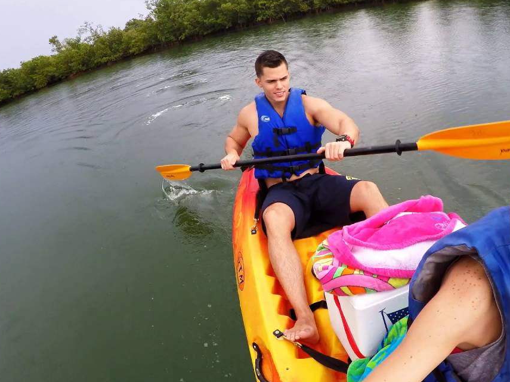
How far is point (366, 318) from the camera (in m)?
1.50
